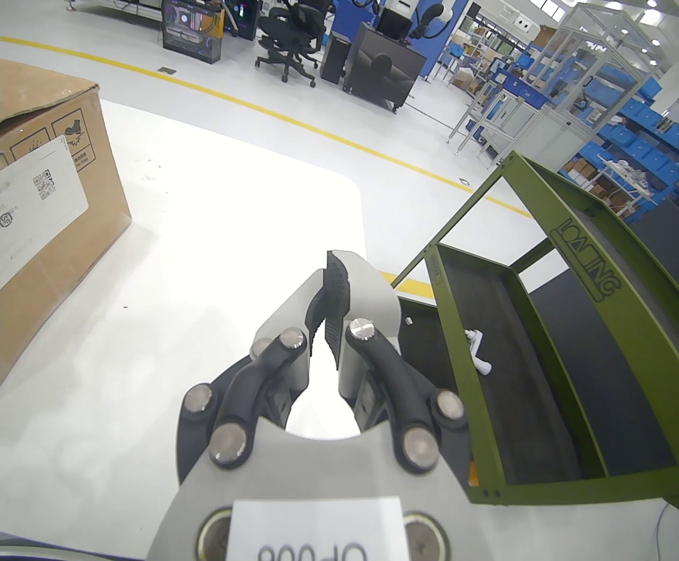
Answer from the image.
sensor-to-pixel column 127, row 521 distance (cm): 17
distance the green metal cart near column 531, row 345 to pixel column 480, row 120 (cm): 281
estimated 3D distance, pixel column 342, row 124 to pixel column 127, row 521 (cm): 267
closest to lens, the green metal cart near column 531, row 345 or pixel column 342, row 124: green metal cart near column 531, row 345
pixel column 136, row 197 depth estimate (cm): 35
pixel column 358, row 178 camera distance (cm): 186
